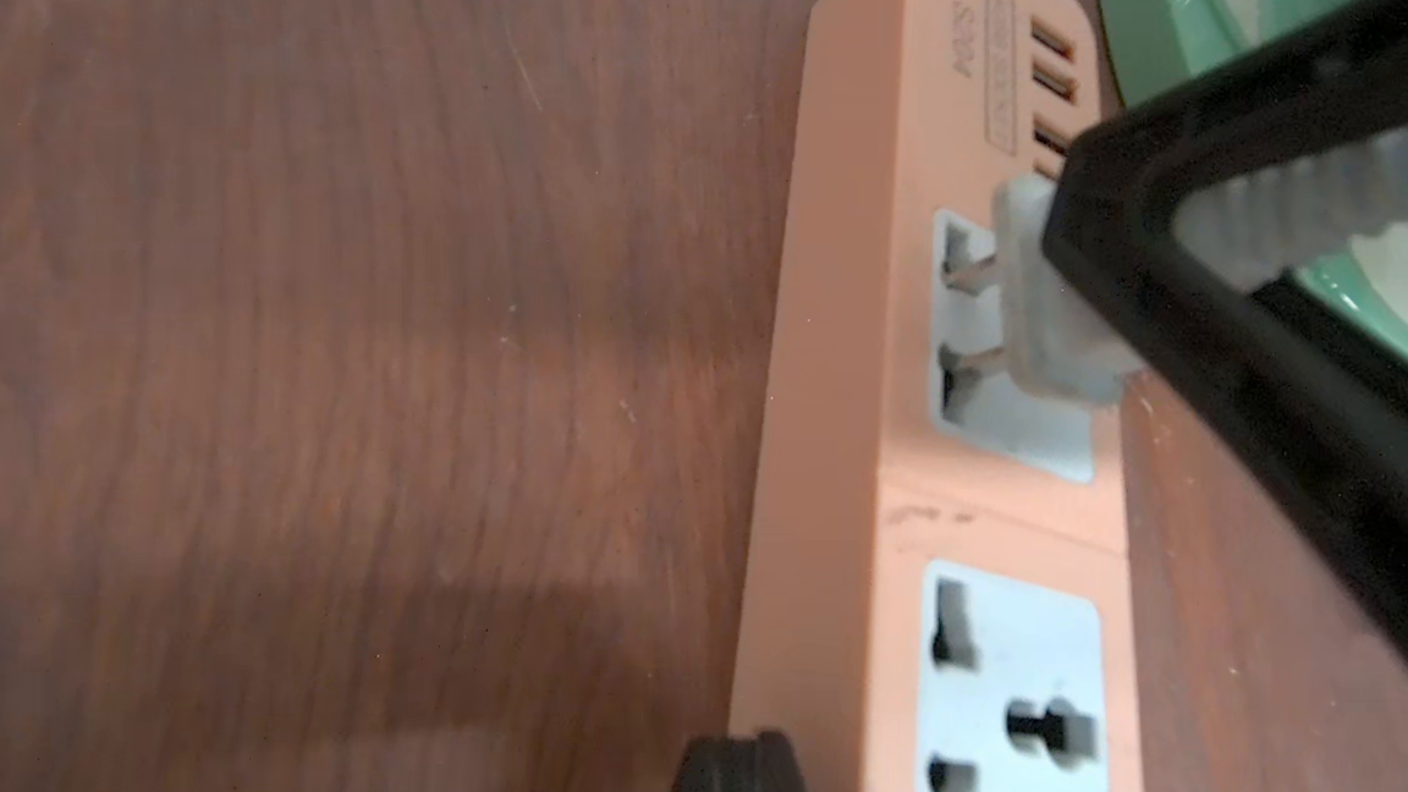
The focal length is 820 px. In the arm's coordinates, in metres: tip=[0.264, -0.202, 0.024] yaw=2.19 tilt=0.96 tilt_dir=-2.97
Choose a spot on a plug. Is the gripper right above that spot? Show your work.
Plug: pixel (1034, 300)
Spot straight below the gripper: (679, 736)
Offset right in the image ≈ 0.030 m
Offset up in the image ≈ 0.050 m
Image right, in the arm's axes = (cos(yaw), sin(yaw)) = (cos(2.19), sin(2.19)) = (-0.580, 0.814)
Image up, in the arm's axes = (-sin(yaw), cos(yaw)) = (-0.814, -0.580)
Move = offset right × image right + offset up × image up = 0.030 × (-0.580, 0.814) + 0.050 × (-0.814, -0.580) = (-0.058, -0.005) m
New position = tip + move = (0.264, -0.202) + (-0.058, -0.005) = (0.206, -0.207) m
Length of the move = √((-0.058)² + (-0.005)²) = 0.058 m
Lined up (within 0.02 m)? 0.058 ≥ 0.02, so no
